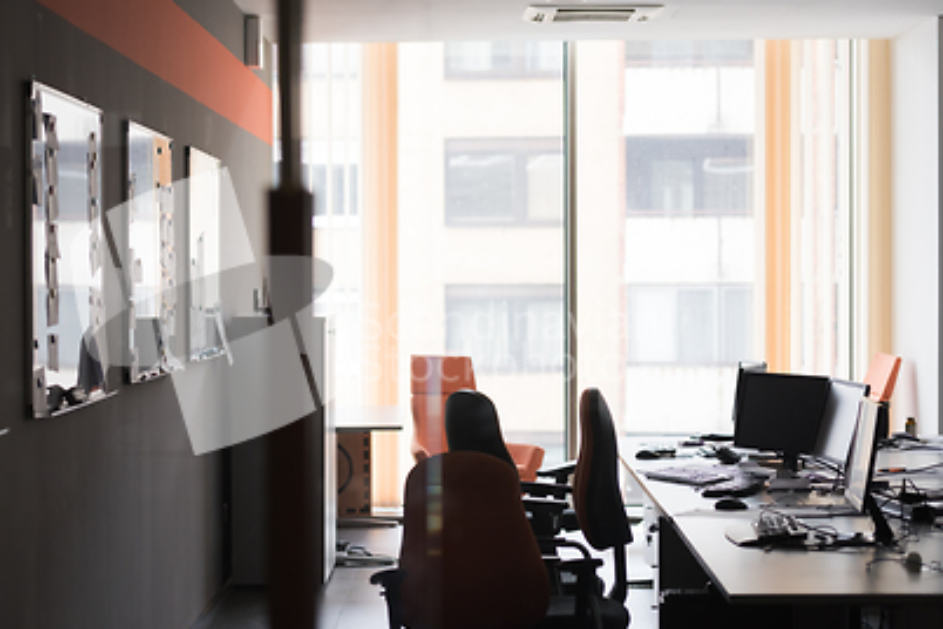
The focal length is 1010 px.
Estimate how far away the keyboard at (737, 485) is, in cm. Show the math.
Endpoints: (701, 491), (765, 481)
True size: about 23.3 cm
Apparent size = sqrt((765 - 701)^2 + (491 - 481)^2) = 65 px
Distance = focal length * true size / apparent size = 1010 * 23.3 / 65 = 362.0 cm
